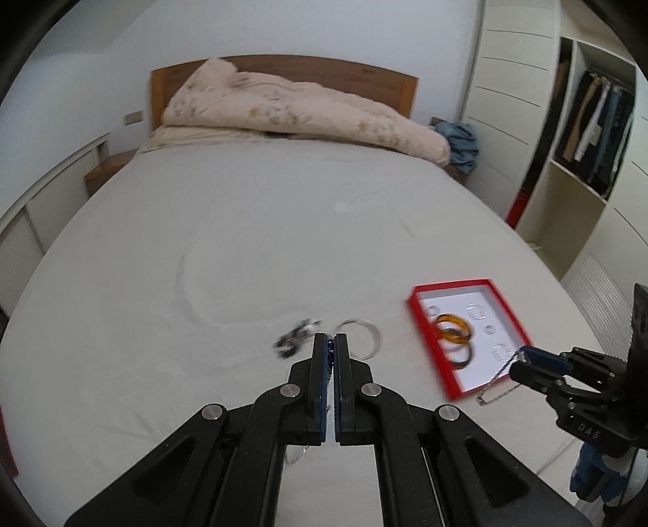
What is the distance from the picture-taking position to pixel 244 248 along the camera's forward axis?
1.594 ft

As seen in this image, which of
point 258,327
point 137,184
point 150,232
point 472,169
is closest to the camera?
point 258,327

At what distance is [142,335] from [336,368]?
36.9 cm

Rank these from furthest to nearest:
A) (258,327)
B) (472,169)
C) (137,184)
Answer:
(472,169)
(137,184)
(258,327)

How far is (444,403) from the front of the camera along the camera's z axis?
0.983 ft

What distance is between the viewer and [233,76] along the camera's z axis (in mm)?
1060

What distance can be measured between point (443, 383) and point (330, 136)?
123.5 centimetres

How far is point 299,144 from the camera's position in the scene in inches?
43.04

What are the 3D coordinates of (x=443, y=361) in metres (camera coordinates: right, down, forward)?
(0.169, 0.127, 0.325)

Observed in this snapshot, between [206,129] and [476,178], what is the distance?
6.022 ft

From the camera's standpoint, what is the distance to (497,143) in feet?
4.19

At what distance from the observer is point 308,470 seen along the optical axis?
0.729ft

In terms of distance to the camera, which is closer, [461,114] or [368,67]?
[368,67]

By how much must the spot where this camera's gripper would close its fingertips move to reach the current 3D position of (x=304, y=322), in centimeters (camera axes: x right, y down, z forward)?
(-3.7, 3.7, 24.8)

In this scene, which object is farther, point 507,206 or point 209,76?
point 507,206

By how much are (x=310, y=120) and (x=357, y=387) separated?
1.29 m

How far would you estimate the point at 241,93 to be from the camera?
3.462ft

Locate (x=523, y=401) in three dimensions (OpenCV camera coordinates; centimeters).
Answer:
(34.1, 21.9, 29.5)

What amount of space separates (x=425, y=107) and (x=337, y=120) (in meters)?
0.96

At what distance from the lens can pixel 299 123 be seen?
3.533ft

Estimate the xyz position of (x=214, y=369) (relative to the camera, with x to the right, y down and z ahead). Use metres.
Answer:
(-0.157, 0.128, 0.298)

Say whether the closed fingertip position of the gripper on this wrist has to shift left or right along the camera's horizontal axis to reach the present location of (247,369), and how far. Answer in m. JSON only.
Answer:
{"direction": "left", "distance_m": 0.109}

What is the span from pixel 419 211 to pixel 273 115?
869 mm

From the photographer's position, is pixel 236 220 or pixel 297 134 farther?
pixel 297 134

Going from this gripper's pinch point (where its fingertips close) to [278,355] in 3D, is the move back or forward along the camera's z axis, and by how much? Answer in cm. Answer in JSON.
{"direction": "forward", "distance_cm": 20.0}

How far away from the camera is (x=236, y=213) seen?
0.58 meters

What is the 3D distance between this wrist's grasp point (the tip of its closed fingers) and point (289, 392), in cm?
5.6
